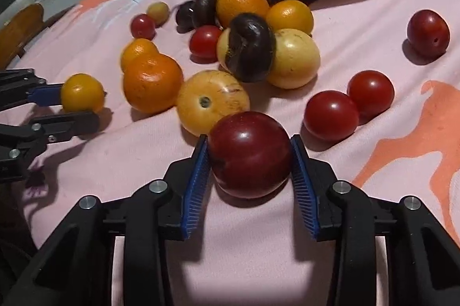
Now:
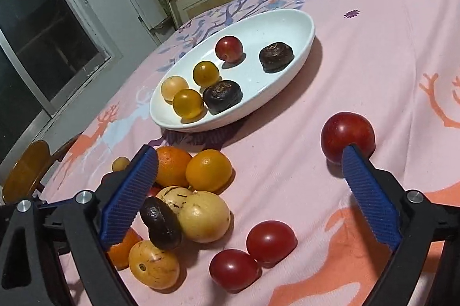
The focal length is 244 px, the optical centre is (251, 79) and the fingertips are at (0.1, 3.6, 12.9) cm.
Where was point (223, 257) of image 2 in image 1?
[323, 97]
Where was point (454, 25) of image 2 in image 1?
out of view
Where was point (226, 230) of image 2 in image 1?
[311, 79]
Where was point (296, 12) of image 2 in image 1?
out of view
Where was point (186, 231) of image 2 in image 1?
[279, 62]
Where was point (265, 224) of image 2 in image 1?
[368, 72]
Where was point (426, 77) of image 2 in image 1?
out of view
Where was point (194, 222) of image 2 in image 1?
[292, 54]
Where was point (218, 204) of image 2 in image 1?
[313, 44]
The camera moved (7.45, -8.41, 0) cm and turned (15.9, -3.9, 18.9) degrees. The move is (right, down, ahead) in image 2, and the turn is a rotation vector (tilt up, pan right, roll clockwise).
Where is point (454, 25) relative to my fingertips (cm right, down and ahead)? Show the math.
In image 1: out of view, so can't triangulate
Depth by eye ≈ 18.4 cm
Right of the camera ≈ 21.4 cm
Down from the camera ≈ -5.7 cm
From the fingertips = (right, down, depth) - fingertips = (21.4, -5.7, 18.4) - (0.1, 3.6, 12.9) = (21.3, -9.3, 5.5) cm
Is that point where the fingertips would close? no
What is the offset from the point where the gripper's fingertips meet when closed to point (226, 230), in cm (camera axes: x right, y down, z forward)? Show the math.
In image 1: (311, 79)
Lens distortion: noticeable, but triangulation still works here
Corrected for the turn = (311, 79) rotated by (-15.9, 3.9, -18.9) degrees = (339, 124)
Parallax in x = 339 - 226 = 113 px
Pixels from centre = 339 - 251 = 88 px
Depth = (focal length * move right - pixels from centre * move ahead) / parallax = (244 * 7.45 - 88 * 0) / 113 = (1817.8 - 0) / 113 = 1817.8 / 113 = 16.1 cm
Right of the camera ≈ -1.9 cm
Down from the camera ≈ 11.6 cm
From the fingertips = (right, down, depth) - fingertips = (-1.9, 11.6, 16.1) - (0.1, 3.6, 12.9) = (-2.0, 8.0, 3.2) cm
Is that point where the fingertips would close? no
